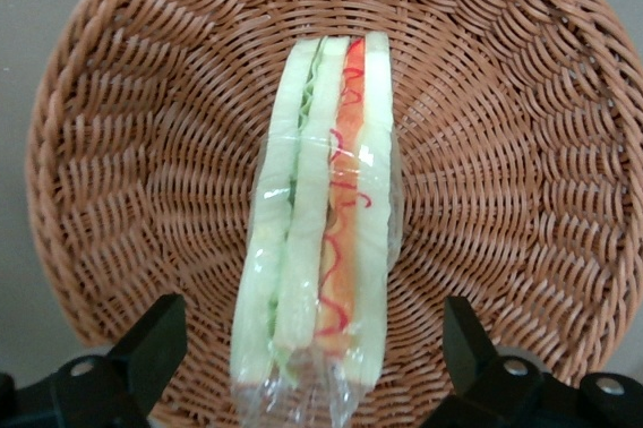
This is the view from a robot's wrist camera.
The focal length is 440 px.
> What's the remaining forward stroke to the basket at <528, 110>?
77 mm ahead.
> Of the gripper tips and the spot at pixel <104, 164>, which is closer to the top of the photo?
The spot at pixel <104, 164> is nearer the top of the photo than the gripper tips.
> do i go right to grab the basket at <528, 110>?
Yes.
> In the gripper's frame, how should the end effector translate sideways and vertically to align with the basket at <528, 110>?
Go 105 mm to the right and 68 mm up.
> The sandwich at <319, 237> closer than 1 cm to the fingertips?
No.
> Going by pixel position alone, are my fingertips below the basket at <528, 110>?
Yes.
